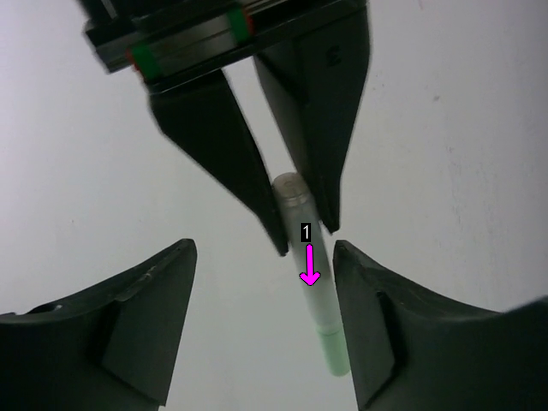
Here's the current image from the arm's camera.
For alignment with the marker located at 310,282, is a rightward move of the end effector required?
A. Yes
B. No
A
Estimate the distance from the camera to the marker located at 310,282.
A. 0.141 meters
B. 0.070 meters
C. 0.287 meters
A
